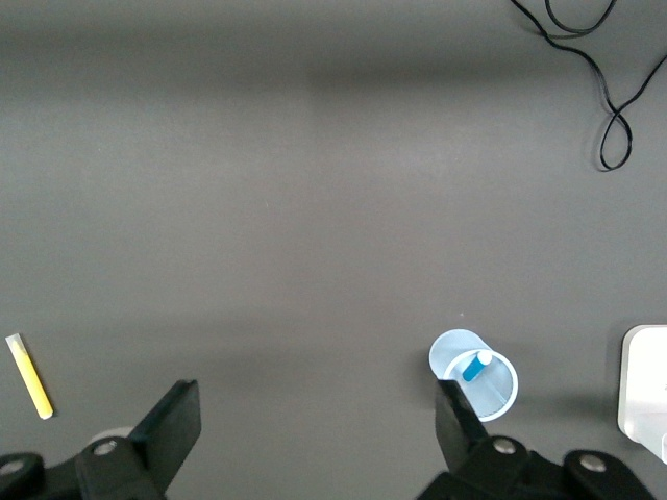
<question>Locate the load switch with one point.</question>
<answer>I can't spot any load switch.</answer>
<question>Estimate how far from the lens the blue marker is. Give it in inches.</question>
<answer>Approximately 19.0 inches</answer>
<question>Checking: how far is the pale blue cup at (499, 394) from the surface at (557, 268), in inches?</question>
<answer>Approximately 7.6 inches</answer>
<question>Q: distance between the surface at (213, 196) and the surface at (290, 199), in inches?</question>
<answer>Approximately 4.2 inches</answer>
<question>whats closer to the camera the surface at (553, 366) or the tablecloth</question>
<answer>I can't see the tablecloth here.</answer>
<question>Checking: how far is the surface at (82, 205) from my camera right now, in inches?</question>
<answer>Approximately 21.8 inches</answer>
